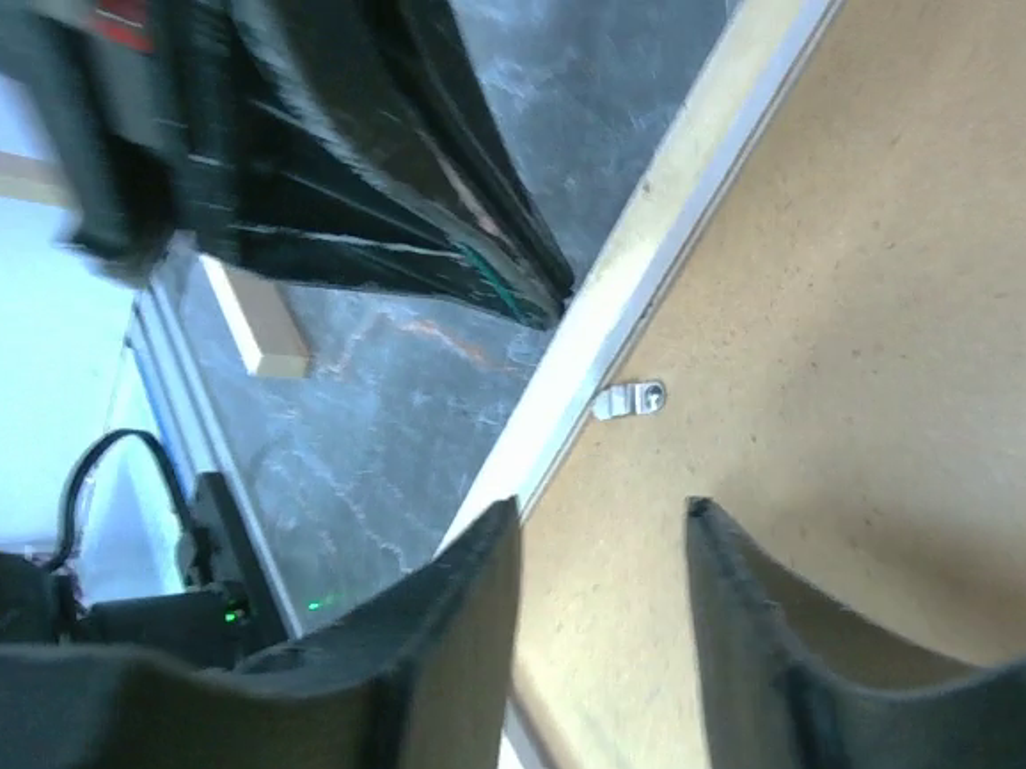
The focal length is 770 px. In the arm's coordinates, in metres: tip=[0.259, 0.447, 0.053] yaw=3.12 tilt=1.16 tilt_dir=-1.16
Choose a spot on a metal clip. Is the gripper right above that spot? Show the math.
Metal clip: at (638, 398)
Going straight down, the gripper lands at: (704, 513)
Gap right in the image ≈ -0.019 m
Gap up in the image ≈ 0.029 m
Image right, in the arm's axes = (cos(yaw), sin(yaw)) = (cos(3.12), sin(3.12)) = (-1.000, 0.022)
Image up, in the arm's axes = (-sin(yaw), cos(yaw)) = (-0.022, -1.000)
Move = gap right × image right + gap up × image up = -0.019 × (-1.000, 0.022) + 0.029 × (-0.022, -1.000) = (0.018, -0.029) m
Goal = tip + move = (0.259, 0.447) + (0.018, -0.029) = (0.277, 0.418) m
Distance to move = √(0.018² + (-0.029)²) = 0.034 m
Lined up (within 0.02 m)? 0.034 ≥ 0.02, so no
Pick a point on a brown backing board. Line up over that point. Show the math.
Brown backing board: at (1003, 345)
Going straight down, the gripper lands at: (704, 513)
Gap right in the image ≈ 0.065 m
Gap up in the image ≈ 0.029 m
Image right, in the arm's axes = (cos(yaw), sin(yaw)) = (cos(3.12), sin(3.12)) = (-1.000, 0.022)
Image up, in the arm's axes = (-sin(yaw), cos(yaw)) = (-0.022, -1.000)
Move = gap right × image right + gap up × image up = 0.065 × (-1.000, 0.022) + 0.029 × (-0.022, -1.000) = (-0.066, -0.028) m
Goal = tip + move = (0.259, 0.447) + (-0.066, -0.028) = (0.193, 0.419) m
Distance to move = √((-0.066)² + (-0.028)²) = 0.072 m
Lined up already (within 0.02 m)? 0.072 ≥ 0.02, so no
